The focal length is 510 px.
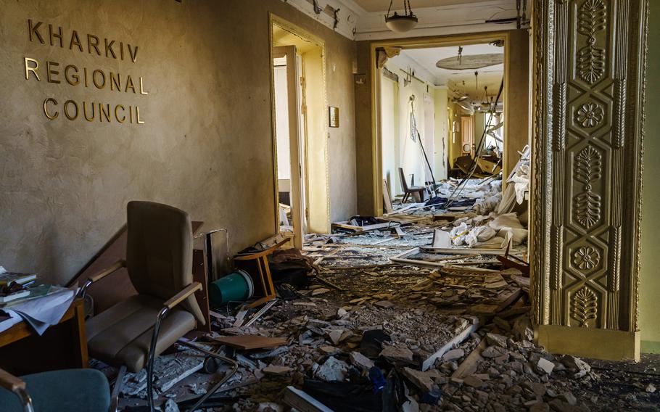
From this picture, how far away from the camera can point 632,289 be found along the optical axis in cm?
312

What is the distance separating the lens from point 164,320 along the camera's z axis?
107 inches

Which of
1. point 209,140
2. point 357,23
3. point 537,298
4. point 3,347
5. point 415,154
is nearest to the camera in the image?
point 3,347

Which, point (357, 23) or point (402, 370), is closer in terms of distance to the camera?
point (402, 370)

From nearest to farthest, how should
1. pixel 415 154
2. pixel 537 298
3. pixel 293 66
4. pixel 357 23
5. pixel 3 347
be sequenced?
pixel 3 347 → pixel 537 298 → pixel 293 66 → pixel 357 23 → pixel 415 154

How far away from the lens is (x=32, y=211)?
316cm

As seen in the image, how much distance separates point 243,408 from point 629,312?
237 cm

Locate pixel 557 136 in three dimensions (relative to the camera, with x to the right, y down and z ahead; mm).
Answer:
(1389, -427, 3129)

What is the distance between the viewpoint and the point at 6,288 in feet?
8.02

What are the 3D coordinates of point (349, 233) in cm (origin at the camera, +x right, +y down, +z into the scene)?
(31, 42, 797)

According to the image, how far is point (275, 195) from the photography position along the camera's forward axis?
621cm

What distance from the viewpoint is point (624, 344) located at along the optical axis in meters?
3.19

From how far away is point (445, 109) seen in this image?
17641 millimetres

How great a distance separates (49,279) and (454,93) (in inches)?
757

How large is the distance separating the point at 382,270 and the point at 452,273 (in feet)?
2.58

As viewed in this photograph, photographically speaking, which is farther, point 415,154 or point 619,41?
point 415,154

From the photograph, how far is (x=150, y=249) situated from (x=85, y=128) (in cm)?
124

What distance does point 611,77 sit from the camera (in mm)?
2996

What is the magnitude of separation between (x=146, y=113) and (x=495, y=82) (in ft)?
55.8

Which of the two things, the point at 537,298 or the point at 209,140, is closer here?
the point at 537,298

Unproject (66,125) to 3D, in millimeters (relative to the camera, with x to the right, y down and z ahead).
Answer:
(-1733, -527, 3367)

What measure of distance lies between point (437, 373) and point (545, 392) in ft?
1.94

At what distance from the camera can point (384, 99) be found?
458 inches
